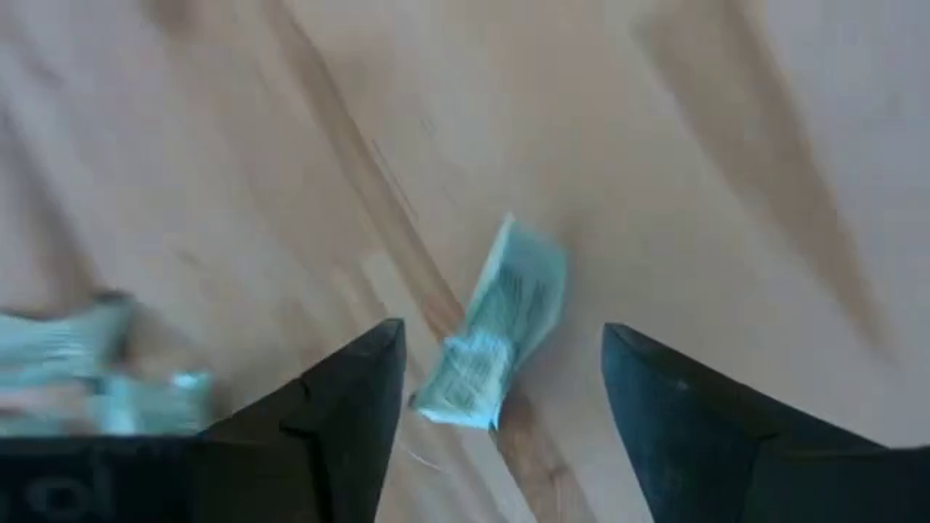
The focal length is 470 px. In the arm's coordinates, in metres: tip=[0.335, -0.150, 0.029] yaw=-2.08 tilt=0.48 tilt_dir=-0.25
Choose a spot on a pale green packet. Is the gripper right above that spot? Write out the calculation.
Pale green packet: at (515, 305)
Spot straight below the gripper: (515, 344)
Offset right in the picture ≈ -0.001 m
Offset up in the picture ≈ 0.011 m
Picture right, in the arm's axes = (cos(yaw), sin(yaw)) = (cos(-2.08), sin(-2.08)) = (-0.487, -0.873)
Picture up, in the arm's axes = (-sin(yaw), cos(yaw)) = (0.873, -0.487)
Move = offset right × picture right + offset up × picture up = -0.001 × (-0.487, -0.873) + 0.011 × (0.873, -0.487) = (0.010, -0.004) m
Target = tip + move = (0.335, -0.150) + (0.010, -0.004) = (0.345, -0.154) m
Length of the move = √(0.010² + (-0.004)²) = 0.011 m
Lined up (within 0.02 m)? 0.011 < 0.02, so yes
